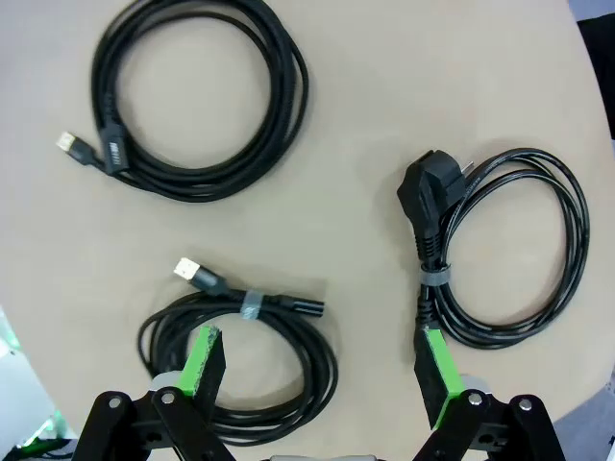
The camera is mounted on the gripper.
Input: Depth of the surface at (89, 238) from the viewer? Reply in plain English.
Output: About 22.7 cm.
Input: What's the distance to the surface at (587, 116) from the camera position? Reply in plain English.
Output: I'd say 21.2 cm.
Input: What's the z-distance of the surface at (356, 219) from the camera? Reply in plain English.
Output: I'd say 22.8 cm.
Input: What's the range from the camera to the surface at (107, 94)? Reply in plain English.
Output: Close to 19.4 cm.
